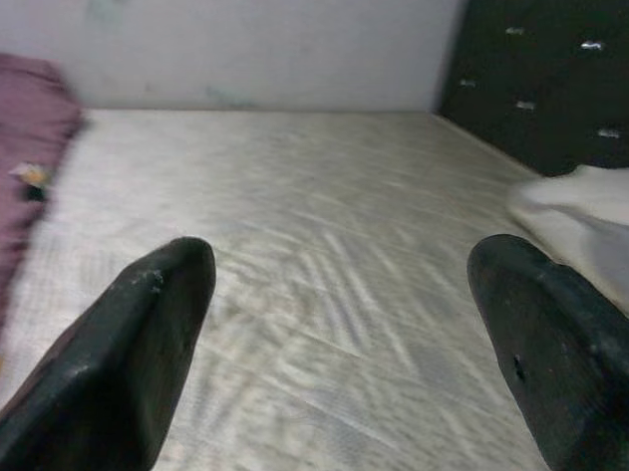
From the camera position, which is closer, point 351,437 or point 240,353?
point 351,437

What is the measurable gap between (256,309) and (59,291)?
0.278 metres

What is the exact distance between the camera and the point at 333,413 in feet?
1.503

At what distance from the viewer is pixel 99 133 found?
3.364 feet

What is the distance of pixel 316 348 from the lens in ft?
1.758

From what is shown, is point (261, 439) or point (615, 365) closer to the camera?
point (615, 365)

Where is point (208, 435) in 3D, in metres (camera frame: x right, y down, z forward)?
(-0.110, 0.209, 0.423)

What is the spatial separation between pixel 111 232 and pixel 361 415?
512 millimetres

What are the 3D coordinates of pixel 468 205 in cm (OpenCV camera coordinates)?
(35.7, -6.9, 94.0)

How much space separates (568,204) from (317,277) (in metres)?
0.505

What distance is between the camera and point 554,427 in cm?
6.8

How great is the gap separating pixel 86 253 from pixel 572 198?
872 millimetres

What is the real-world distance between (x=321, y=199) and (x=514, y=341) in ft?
2.633

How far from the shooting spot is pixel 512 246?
8.8 centimetres

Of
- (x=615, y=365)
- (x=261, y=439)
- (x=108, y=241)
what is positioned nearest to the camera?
(x=615, y=365)

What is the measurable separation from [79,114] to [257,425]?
951 millimetres

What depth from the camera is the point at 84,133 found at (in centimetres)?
101.3

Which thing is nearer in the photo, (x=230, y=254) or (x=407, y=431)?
(x=407, y=431)

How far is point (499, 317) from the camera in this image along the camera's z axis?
0.087 meters

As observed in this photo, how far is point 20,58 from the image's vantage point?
105.9 cm

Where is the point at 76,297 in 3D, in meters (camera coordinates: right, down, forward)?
(-0.331, 0.086, 0.563)

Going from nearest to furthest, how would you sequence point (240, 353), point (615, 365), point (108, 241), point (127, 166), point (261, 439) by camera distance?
point (615, 365) < point (261, 439) < point (240, 353) < point (108, 241) < point (127, 166)

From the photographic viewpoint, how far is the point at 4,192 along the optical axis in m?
0.709
